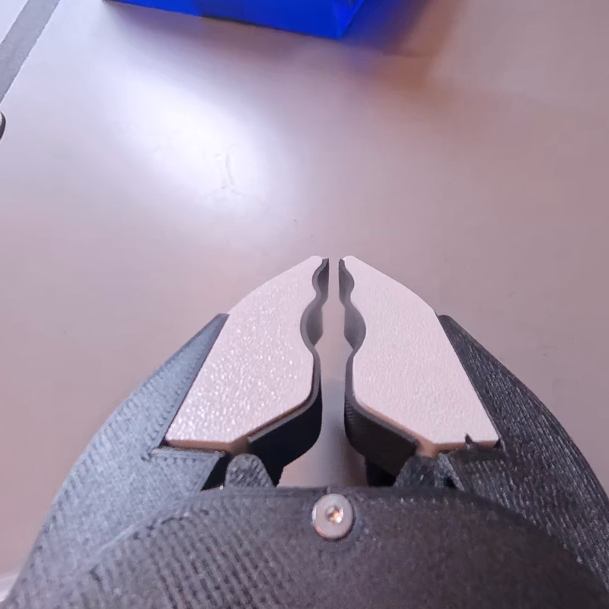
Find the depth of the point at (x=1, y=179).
27.4 centimeters
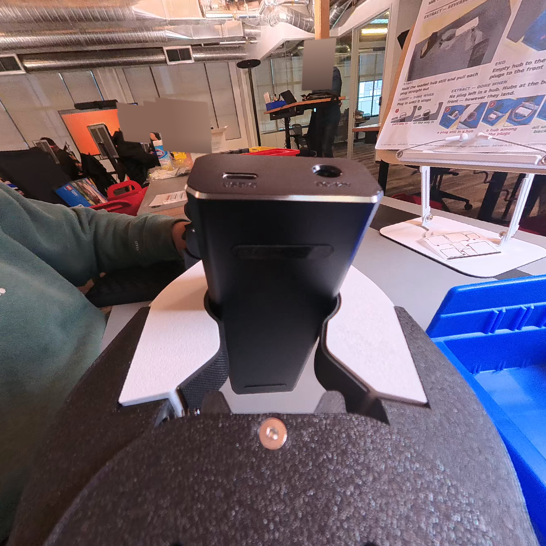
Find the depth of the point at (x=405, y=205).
63.8 centimeters
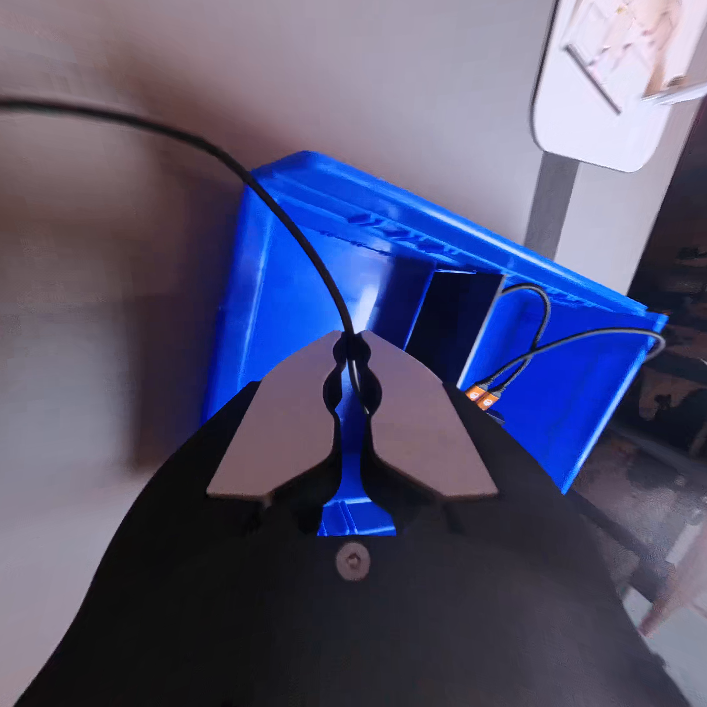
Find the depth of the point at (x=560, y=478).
26.6 centimeters
